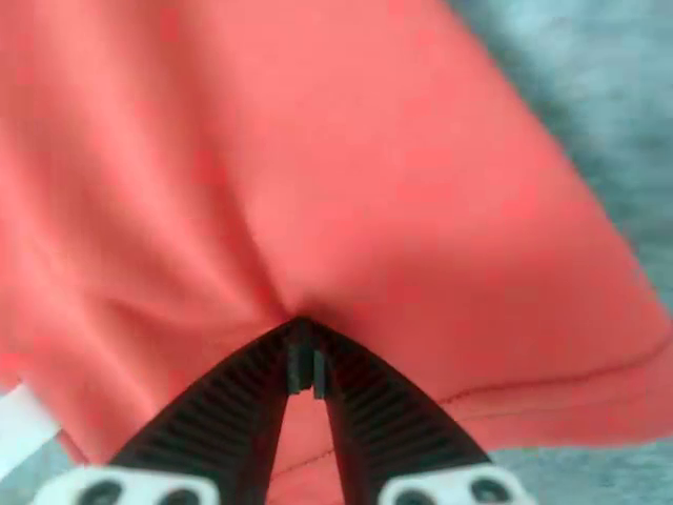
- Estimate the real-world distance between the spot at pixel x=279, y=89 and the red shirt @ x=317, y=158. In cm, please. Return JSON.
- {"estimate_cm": 1.6}
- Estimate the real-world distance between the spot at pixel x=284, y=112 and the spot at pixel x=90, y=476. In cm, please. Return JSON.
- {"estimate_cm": 7.3}
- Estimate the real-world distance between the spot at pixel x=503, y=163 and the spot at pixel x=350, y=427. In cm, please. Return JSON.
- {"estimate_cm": 5.8}
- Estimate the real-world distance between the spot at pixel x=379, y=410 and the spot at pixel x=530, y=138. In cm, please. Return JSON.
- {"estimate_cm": 6.0}
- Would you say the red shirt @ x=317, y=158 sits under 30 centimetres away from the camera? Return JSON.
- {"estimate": true}
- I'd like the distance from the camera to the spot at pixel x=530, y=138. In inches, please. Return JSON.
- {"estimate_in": 3.5}
